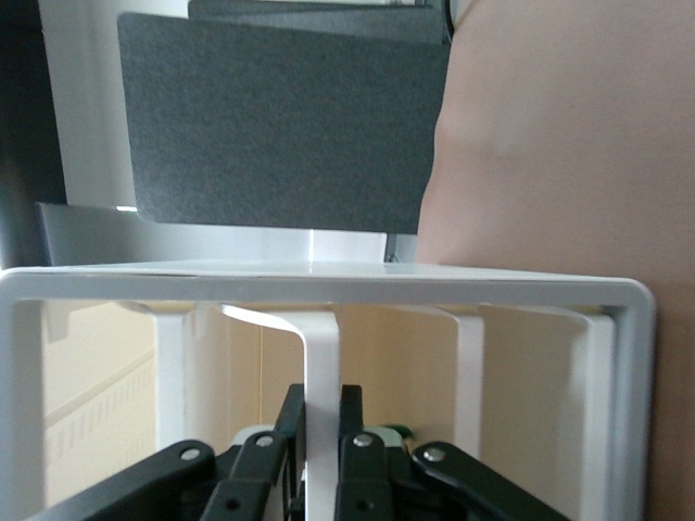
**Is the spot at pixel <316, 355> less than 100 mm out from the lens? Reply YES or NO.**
NO

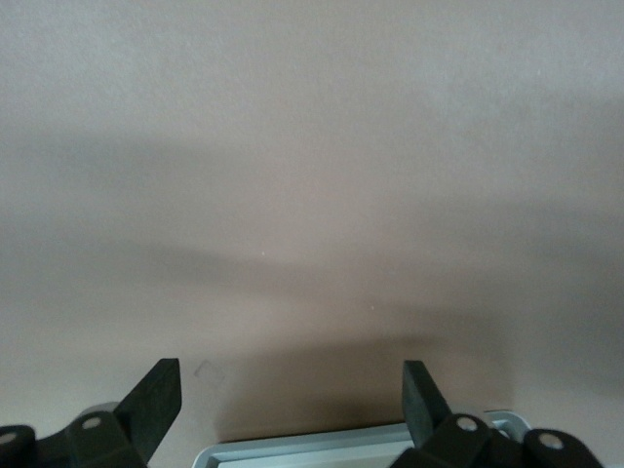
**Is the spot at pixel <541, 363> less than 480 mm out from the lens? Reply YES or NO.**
YES

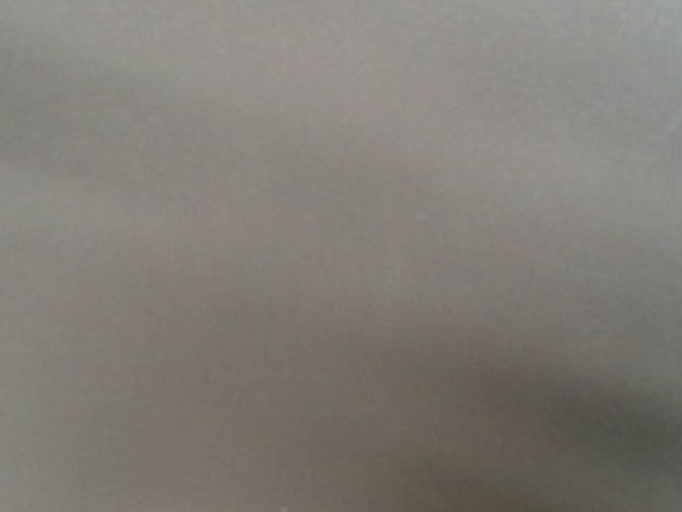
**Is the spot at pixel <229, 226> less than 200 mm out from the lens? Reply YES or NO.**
NO

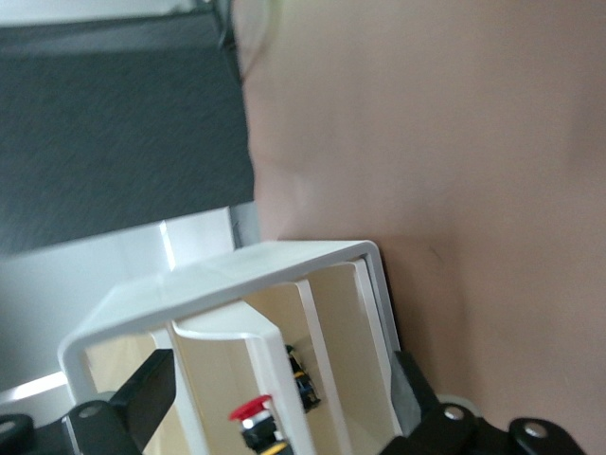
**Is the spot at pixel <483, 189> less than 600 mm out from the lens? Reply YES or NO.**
YES

